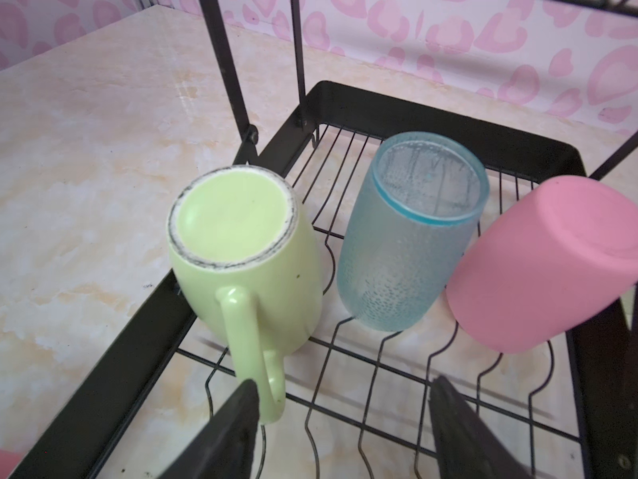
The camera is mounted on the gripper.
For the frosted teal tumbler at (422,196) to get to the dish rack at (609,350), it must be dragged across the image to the right.
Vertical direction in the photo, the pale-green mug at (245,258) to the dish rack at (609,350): down.
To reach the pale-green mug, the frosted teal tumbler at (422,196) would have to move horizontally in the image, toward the left.
